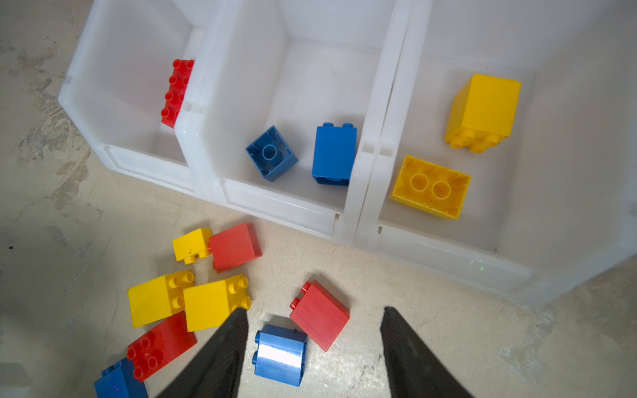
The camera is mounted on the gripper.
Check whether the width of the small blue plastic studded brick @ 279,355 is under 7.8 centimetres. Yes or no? Yes
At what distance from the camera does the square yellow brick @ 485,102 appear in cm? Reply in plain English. I'd say 15.8 centimetres.
